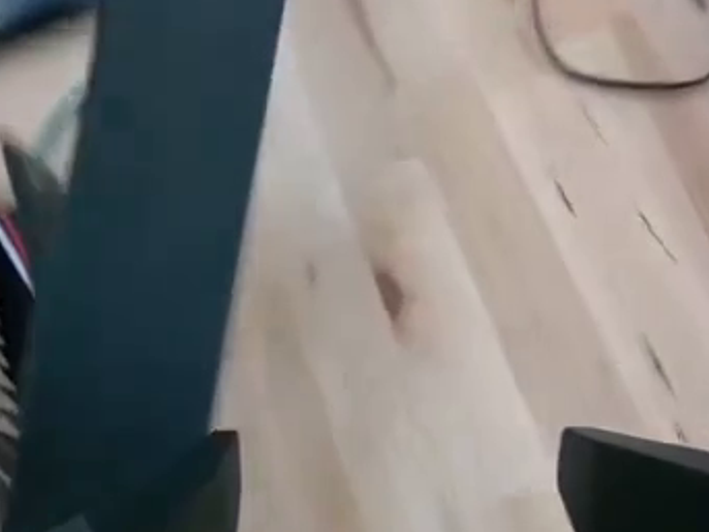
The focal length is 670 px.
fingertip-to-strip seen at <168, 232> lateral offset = left 37 mm
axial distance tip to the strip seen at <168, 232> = 11 mm
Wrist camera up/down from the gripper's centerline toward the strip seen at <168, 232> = up
